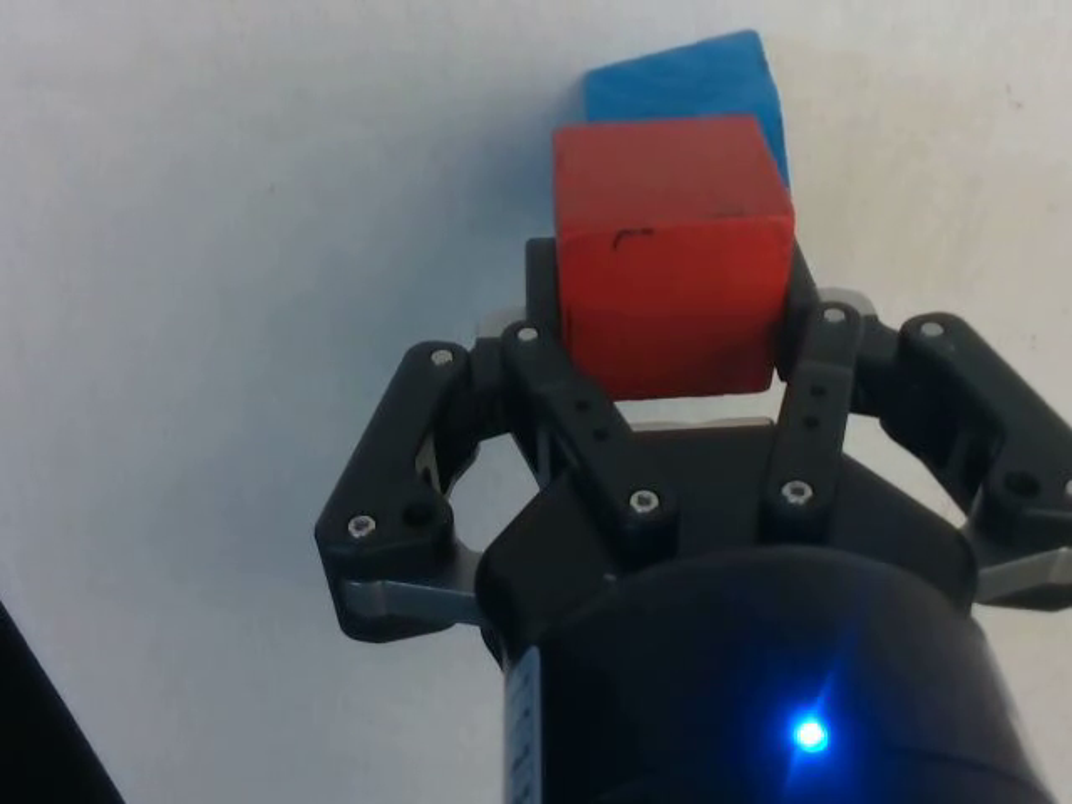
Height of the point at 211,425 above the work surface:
0 millimetres
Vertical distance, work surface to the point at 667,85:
23 millimetres
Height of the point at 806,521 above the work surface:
192 millimetres
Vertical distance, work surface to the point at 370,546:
184 millimetres
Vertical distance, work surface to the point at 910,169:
0 millimetres
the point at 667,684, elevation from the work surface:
220 millimetres
